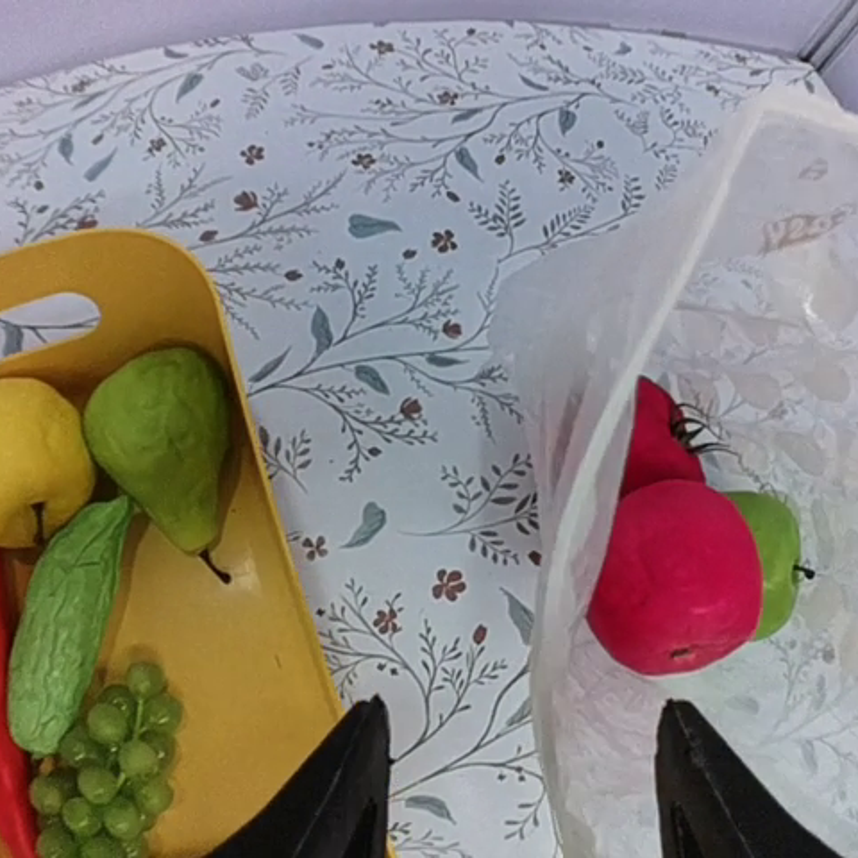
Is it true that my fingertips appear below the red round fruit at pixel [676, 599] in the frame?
yes
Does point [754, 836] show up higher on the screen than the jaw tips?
no
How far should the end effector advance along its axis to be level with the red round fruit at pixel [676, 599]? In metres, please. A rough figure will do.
0.10
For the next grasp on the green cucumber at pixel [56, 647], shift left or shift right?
left
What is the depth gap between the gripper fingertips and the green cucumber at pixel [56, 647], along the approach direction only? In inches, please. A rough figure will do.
3
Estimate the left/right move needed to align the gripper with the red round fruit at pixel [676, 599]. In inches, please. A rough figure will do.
right by 2
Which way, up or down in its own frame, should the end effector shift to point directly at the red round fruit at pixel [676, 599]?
down
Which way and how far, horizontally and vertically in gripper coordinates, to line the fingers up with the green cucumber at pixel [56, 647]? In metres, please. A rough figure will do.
left by 0.20, down by 0.08
